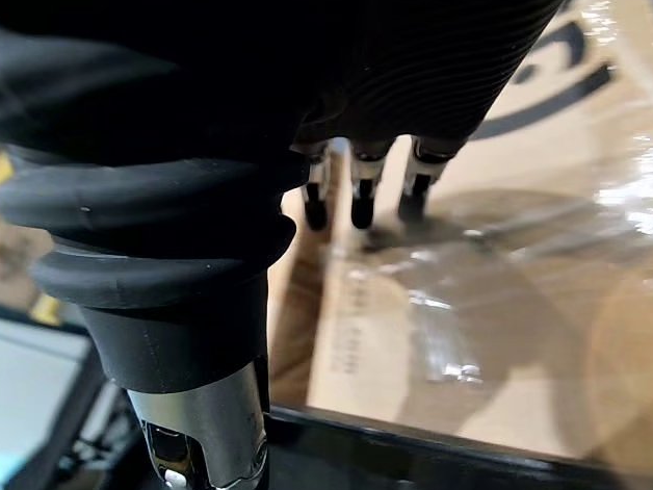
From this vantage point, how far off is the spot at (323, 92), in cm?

6.5 cm

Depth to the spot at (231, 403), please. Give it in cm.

8.2 cm

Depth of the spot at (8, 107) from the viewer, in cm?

5.0 cm

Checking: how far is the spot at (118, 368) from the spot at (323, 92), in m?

0.077 m

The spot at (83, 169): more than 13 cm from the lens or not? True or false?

false

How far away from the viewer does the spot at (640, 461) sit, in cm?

8.8 cm

